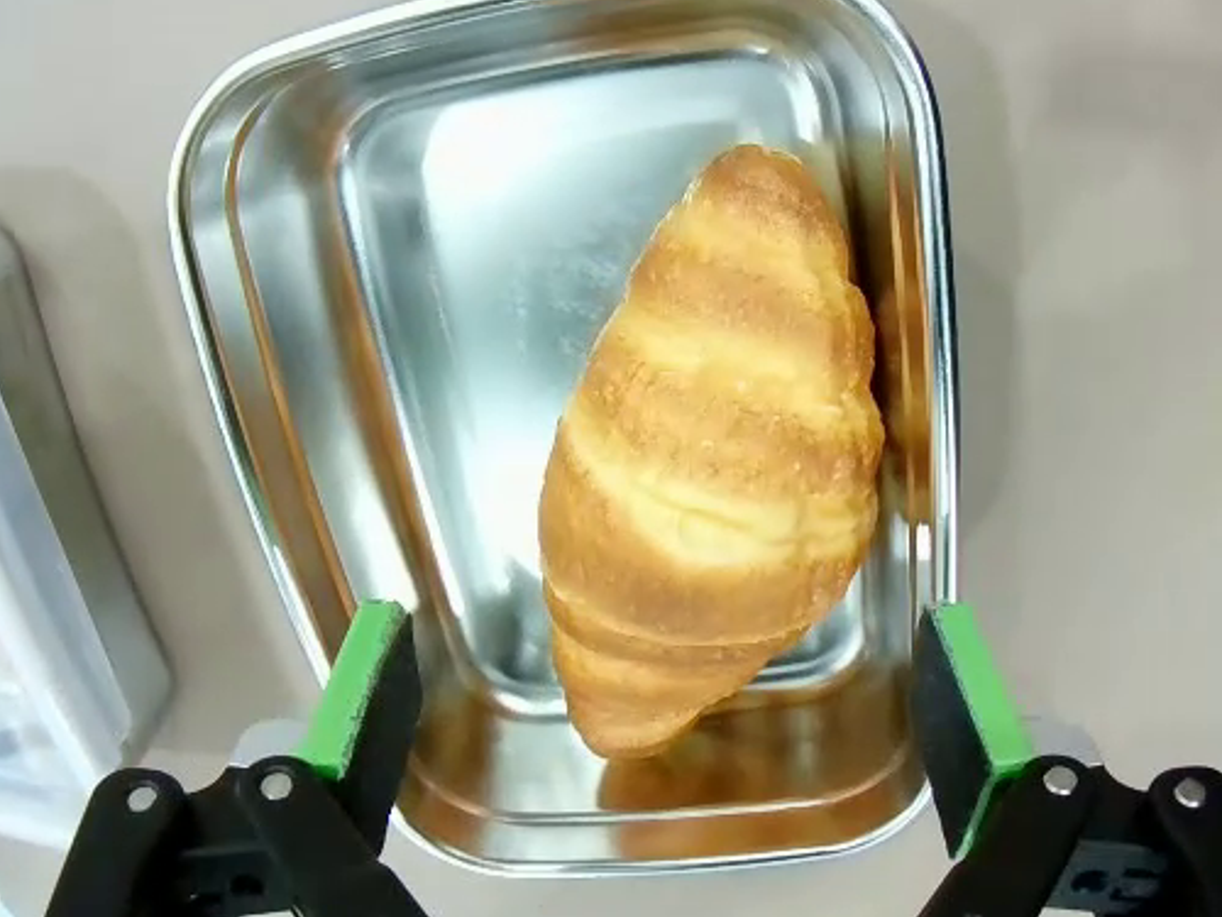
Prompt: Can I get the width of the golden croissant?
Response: about 63 millimeters

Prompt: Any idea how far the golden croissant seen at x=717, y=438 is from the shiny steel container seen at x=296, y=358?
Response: about 84 millimeters

